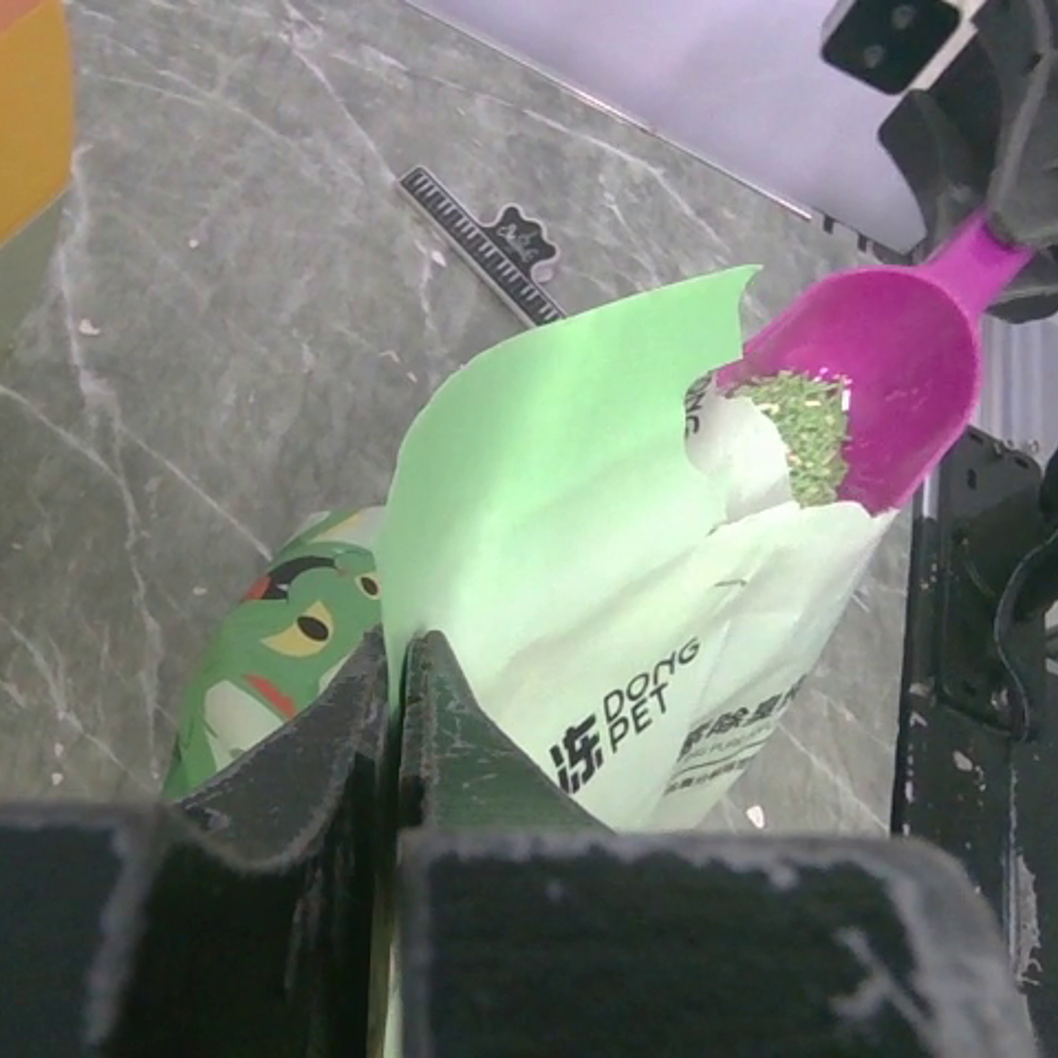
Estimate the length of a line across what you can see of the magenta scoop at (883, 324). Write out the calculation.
Real span ~ 5.6 cm
Edges: (831, 275), (973, 410)
Span in pixels = sqrt((973 - 831)**2 + (410 - 275)**2) = 196 px
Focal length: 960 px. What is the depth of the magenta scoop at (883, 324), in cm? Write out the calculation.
Depth = focal length * real span / span in pixels = 960 * 5.6 / 196 = 27.4 cm
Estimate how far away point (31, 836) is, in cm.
3.4
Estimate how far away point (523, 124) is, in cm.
61.0
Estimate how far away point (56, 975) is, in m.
0.031
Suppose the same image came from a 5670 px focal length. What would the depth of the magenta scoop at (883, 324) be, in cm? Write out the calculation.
Depth = focal length * real span / span in pixels = 5670 * 5.6 / 196 = 162.0 cm
